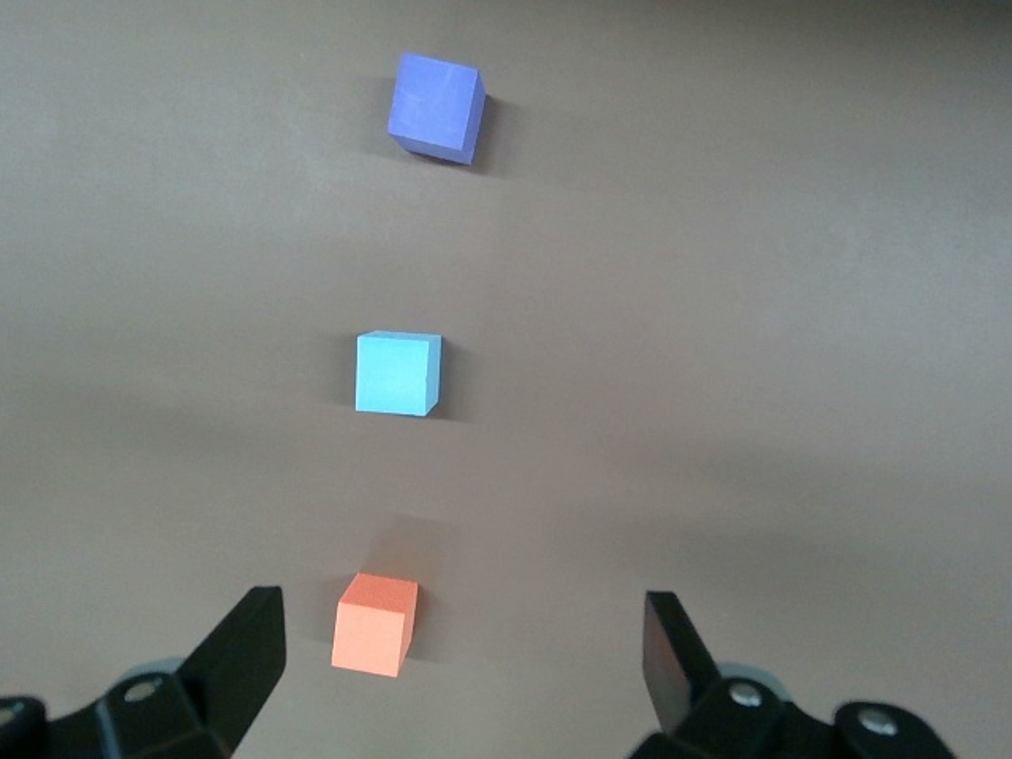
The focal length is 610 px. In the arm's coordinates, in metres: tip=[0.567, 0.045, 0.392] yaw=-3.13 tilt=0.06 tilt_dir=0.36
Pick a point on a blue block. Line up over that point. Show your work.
Blue block: pixel (437, 106)
Going straight down, the gripper lands at: (518, 389)
Offset right in the image ≈ -0.056 m
Offset up in the image ≈ 0.225 m
Image right, in the arm's axes = (cos(yaw), sin(yaw)) = (cos(-3.13), sin(-3.13)) = (-1.000, -0.012)
Image up, in the arm's axes = (-sin(yaw), cos(yaw)) = (0.012, -1.000)
Move = offset right × image right + offset up × image up = -0.056 × (-1.000, -0.012) + 0.225 × (0.012, -1.000) = (0.059, -0.224) m
Target = tip + move = (0.567, 0.045) + (0.059, -0.224) = (0.626, -0.179) m
Distance to move = √(0.059² + (-0.224)²) = 0.232 m
Lined up before the move (within 0.02 m)? 0.232 ≥ 0.02, so no
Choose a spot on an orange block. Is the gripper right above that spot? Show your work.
Orange block: pixel (373, 628)
Going straight down, the gripper lands at: (518, 389)
Offset right in the image ≈ -0.127 m
Offset up in the image ≈ -0.206 m
Image right, in the arm's axes = (cos(yaw), sin(yaw)) = (cos(-3.13), sin(-3.13)) = (-1.000, -0.012)
Image up, in the arm's axes = (-sin(yaw), cos(yaw)) = (0.012, -1.000)
Move = offset right × image right + offset up × image up = -0.127 × (-1.000, -0.012) + (-0.206) × (0.012, -1.000) = (0.125, 0.208) m
Target = tip + move = (0.567, 0.045) + (0.125, 0.208) = (0.692, 0.253) m
Distance to move = √(0.125² + 0.208²) = 0.243 m
Lined up (within 0.02 m)? 0.243 ≥ 0.02, so no
